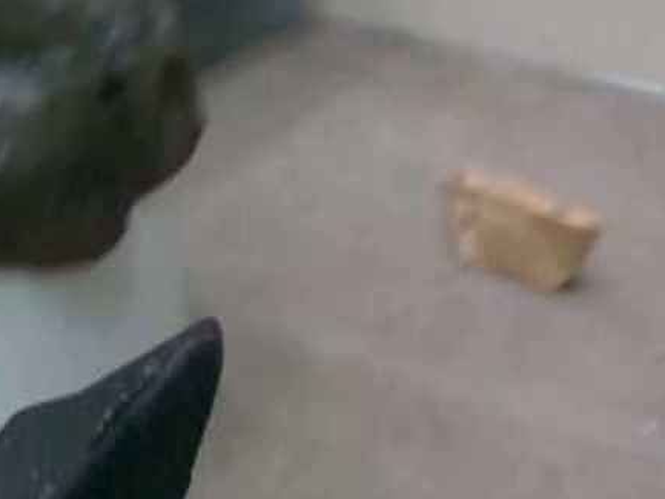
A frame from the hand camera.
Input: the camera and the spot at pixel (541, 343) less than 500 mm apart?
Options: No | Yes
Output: No
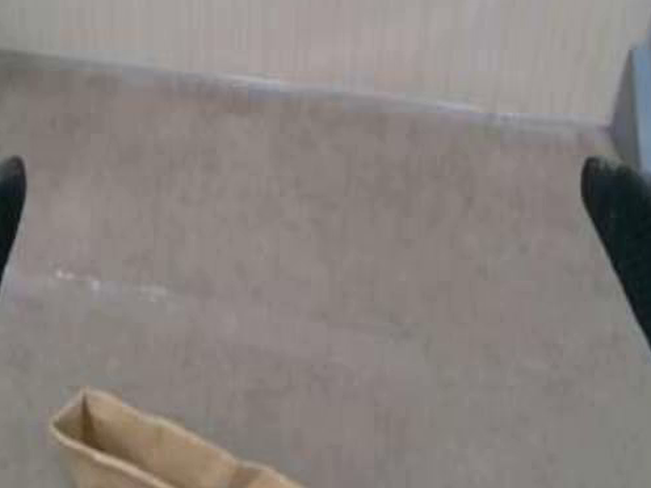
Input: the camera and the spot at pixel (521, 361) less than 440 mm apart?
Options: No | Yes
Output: No
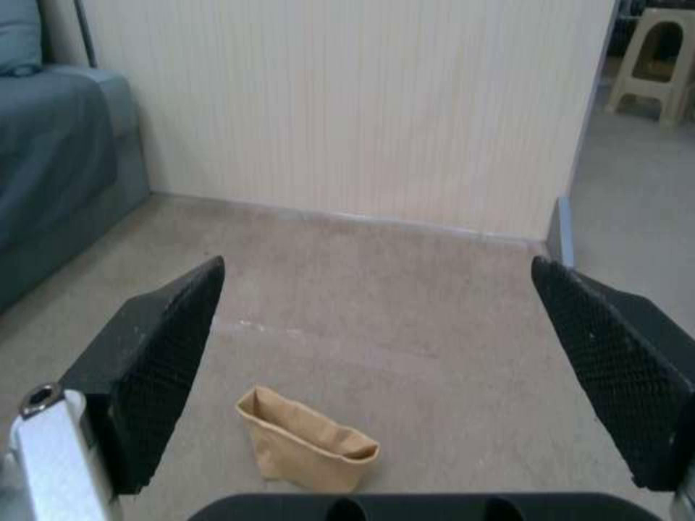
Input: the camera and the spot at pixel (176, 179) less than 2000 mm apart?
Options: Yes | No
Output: Yes
